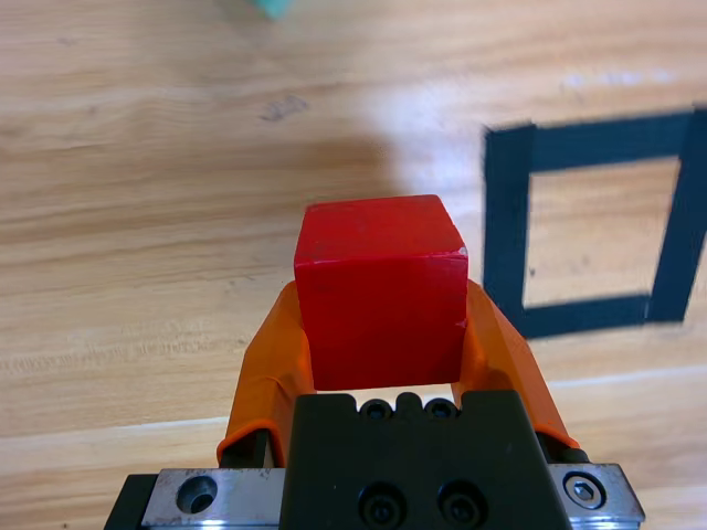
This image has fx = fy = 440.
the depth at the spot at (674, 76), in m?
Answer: Roughly 0.164 m.
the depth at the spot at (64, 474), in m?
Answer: Roughly 0.236 m.
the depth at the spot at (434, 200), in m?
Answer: Roughly 0.127 m.
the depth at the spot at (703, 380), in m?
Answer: Roughly 0.227 m.
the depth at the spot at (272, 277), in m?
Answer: Roughly 0.192 m.
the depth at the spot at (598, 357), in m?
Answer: Roughly 0.218 m.
